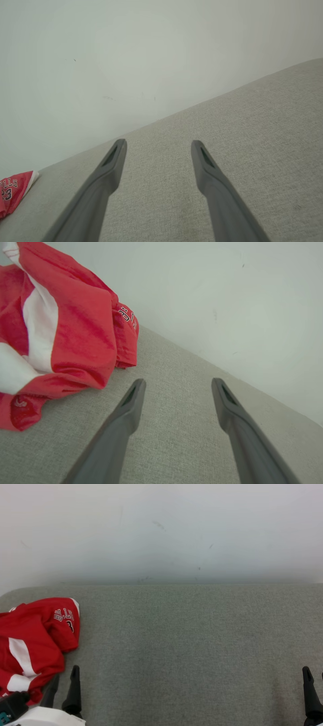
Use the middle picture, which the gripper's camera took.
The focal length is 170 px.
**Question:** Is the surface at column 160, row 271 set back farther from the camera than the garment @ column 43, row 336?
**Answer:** yep

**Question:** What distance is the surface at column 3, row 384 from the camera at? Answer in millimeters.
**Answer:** about 115 mm

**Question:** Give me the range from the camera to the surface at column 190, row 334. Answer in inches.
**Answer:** about 24 in

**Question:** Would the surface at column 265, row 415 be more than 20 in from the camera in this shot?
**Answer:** nope

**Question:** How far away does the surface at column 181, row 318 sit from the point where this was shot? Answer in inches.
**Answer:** about 22 in

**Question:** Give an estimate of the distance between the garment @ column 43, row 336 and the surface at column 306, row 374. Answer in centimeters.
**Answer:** about 88 cm

